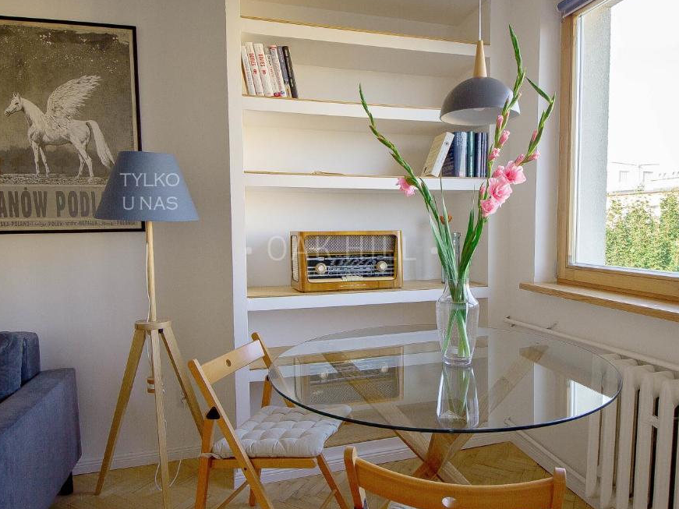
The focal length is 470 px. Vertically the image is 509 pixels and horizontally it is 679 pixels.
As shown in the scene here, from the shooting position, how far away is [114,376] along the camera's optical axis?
101 inches

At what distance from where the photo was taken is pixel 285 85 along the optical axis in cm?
238

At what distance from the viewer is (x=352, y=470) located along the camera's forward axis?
1.02m

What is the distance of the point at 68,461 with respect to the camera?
7.14 feet

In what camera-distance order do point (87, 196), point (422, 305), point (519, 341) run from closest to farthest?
point (519, 341), point (87, 196), point (422, 305)

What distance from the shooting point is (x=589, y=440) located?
205 centimetres

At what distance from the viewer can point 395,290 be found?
257cm

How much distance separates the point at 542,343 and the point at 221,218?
174 cm

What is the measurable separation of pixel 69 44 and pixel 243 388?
1945 mm

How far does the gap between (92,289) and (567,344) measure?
232 centimetres

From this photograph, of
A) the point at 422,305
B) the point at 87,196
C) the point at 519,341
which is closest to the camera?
the point at 519,341

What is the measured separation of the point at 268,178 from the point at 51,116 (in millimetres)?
1156

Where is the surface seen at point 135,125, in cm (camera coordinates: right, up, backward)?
(-108, 68, -249)

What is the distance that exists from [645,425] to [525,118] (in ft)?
5.29

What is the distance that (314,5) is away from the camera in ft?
8.76

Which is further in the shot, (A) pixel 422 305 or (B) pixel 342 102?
(A) pixel 422 305

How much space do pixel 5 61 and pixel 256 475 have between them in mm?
2288

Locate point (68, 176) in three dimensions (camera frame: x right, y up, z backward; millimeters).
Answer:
(-1388, 399, -2419)

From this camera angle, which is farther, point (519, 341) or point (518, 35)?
point (518, 35)

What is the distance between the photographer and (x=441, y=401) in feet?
4.50

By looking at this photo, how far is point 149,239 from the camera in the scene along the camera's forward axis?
7.12 feet

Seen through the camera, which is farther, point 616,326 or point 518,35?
point 518,35

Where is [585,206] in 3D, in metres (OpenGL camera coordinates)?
(1.25, 0.24, -2.40)
